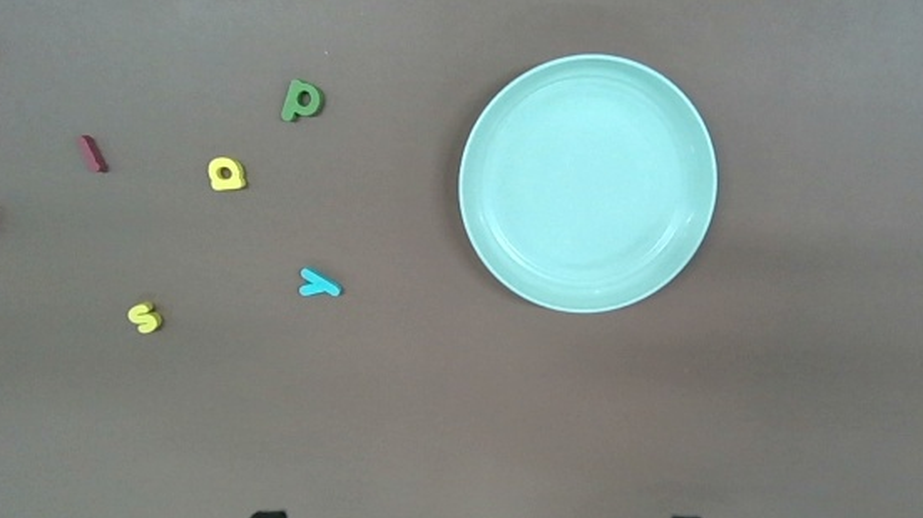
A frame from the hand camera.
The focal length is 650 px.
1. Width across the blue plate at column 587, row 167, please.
Something like 19.7 cm.
